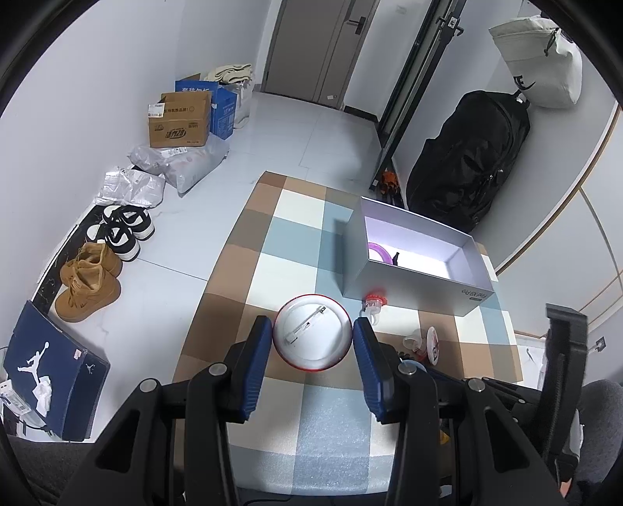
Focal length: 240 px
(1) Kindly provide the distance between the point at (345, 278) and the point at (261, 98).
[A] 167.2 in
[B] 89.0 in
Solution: B
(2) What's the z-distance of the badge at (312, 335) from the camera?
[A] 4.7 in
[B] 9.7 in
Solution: A
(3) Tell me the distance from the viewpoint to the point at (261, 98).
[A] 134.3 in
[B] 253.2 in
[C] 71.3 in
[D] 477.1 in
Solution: C
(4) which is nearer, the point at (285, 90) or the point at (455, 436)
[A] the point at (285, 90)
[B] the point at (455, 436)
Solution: B
